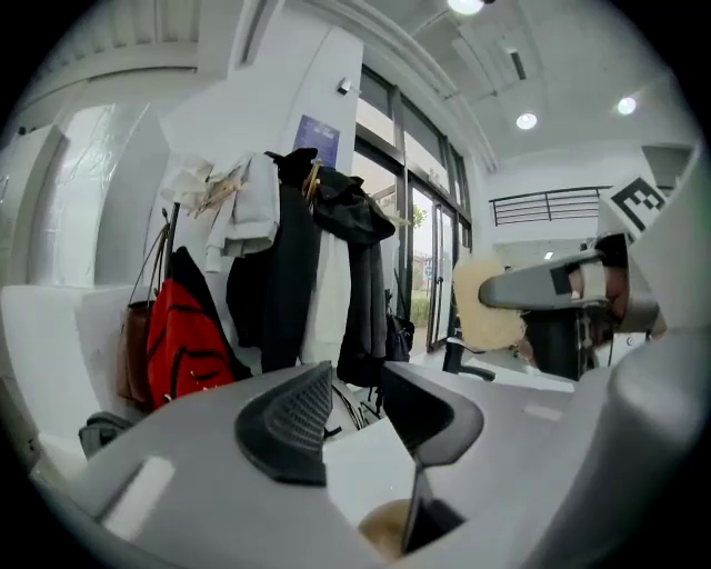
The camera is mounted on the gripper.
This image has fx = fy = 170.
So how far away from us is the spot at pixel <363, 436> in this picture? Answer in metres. 0.249 metres.
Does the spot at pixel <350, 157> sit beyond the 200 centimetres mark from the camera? No.
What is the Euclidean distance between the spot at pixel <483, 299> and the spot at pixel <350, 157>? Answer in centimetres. 134.2 centimetres.
